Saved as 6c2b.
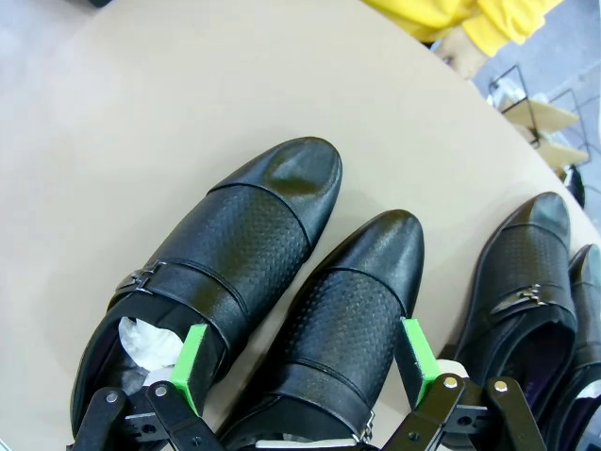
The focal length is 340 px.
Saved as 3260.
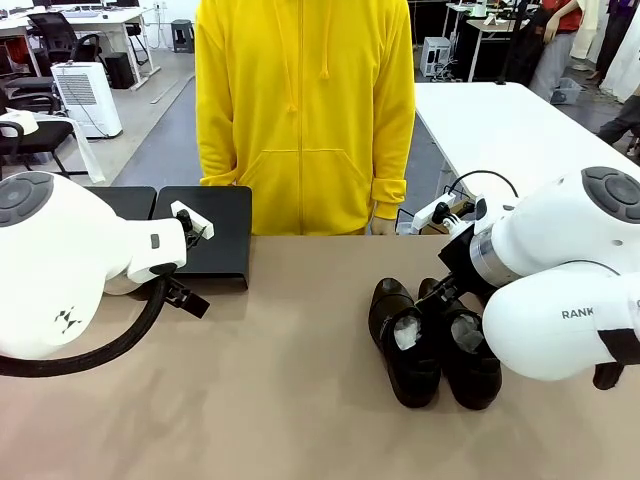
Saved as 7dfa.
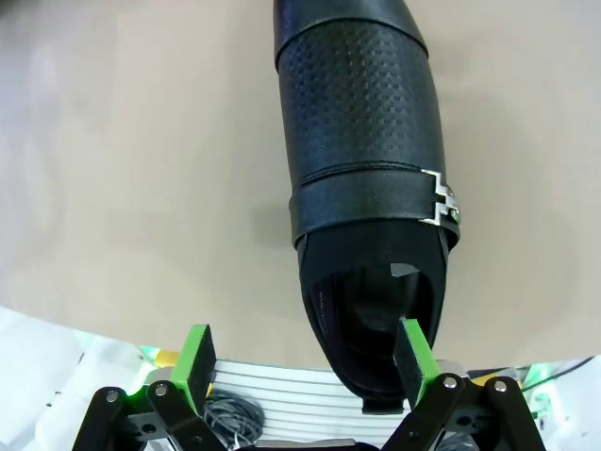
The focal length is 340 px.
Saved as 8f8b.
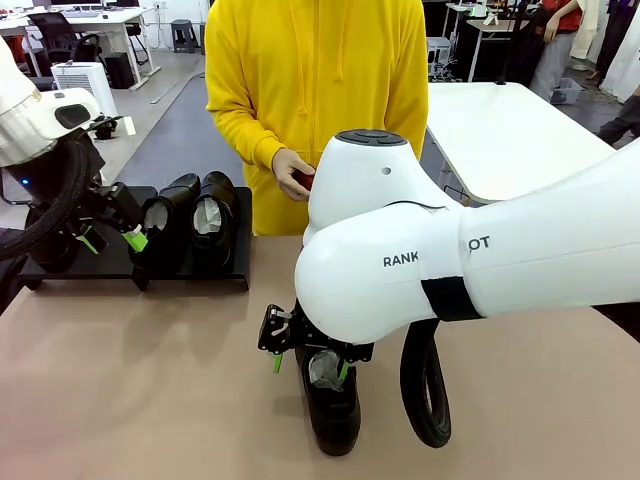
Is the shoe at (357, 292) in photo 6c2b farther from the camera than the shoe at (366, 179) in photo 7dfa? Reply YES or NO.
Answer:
YES
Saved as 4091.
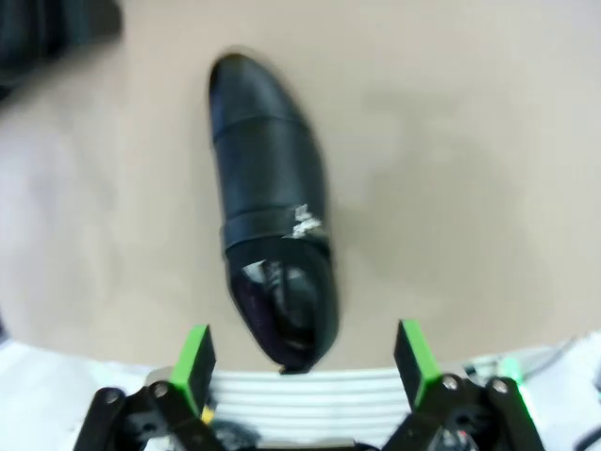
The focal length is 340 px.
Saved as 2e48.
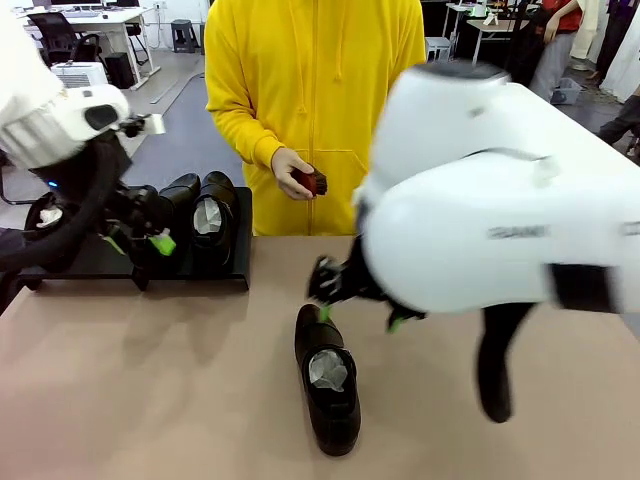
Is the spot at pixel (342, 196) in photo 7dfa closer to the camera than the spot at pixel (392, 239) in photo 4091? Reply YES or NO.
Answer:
YES
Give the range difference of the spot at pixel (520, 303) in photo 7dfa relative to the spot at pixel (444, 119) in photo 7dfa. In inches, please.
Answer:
~1.6 in
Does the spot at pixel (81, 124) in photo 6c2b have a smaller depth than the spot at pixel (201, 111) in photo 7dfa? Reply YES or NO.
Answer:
NO
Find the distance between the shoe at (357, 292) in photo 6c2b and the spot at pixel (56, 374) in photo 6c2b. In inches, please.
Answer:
~9.9 in
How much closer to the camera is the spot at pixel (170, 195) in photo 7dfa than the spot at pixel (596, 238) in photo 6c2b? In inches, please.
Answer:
3.0 in
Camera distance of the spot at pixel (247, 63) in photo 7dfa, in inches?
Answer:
~7.9 in
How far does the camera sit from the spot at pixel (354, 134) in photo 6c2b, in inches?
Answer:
~11.4 in
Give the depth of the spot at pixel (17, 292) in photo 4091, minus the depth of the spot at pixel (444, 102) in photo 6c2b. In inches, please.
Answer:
4.9 in
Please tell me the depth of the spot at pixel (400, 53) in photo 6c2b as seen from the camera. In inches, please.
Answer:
~12.4 in
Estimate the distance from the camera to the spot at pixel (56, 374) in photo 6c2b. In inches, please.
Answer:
~8.4 in
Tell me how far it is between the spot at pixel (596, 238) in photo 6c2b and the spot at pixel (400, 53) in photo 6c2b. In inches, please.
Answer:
~13.5 in
